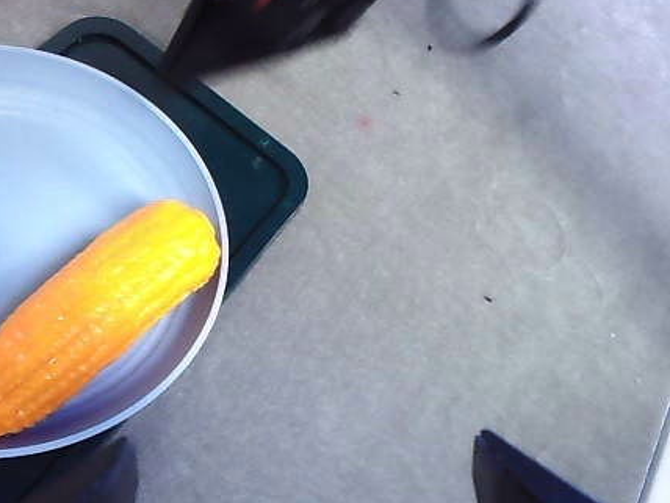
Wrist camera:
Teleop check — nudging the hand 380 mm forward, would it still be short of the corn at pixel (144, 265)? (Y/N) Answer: N.
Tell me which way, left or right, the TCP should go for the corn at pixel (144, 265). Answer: Left.
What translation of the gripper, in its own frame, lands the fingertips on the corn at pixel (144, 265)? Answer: Left: 69 mm; down: 26 mm; forward: 176 mm.
